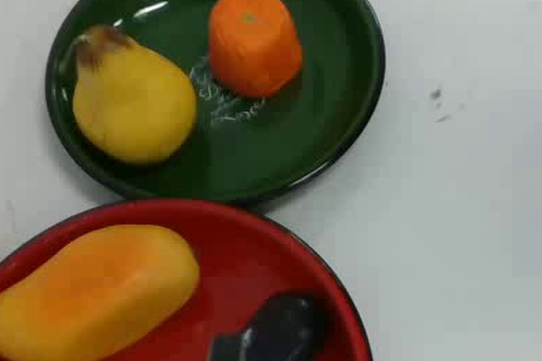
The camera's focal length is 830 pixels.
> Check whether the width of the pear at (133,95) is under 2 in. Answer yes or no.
No.
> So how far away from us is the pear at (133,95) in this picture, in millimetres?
Roughly 493 mm.
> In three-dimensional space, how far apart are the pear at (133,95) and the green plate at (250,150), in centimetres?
Roughly 8.9 cm.
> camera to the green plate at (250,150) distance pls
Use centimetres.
Roughly 54.7 cm.
